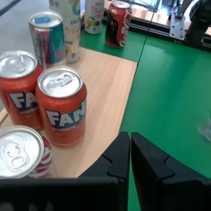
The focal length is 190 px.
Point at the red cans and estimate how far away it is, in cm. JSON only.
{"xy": [61, 104], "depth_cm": 22.4}
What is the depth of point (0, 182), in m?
0.035
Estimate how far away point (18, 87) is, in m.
0.233
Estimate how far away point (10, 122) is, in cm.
32.0
